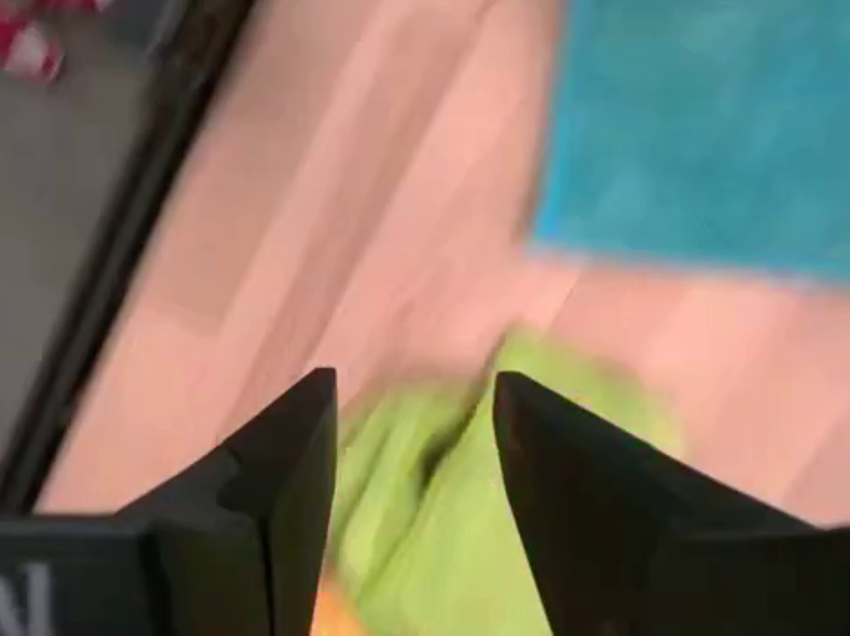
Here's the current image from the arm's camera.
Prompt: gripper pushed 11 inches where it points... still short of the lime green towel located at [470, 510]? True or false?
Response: False.

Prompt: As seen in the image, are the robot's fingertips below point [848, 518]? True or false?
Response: False.

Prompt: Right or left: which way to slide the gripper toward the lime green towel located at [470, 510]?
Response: That's right.

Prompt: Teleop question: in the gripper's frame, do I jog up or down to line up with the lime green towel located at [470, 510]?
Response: It's down.

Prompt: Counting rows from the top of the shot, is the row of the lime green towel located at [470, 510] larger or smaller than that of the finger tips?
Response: The row number is larger for the lime green towel located at [470, 510].

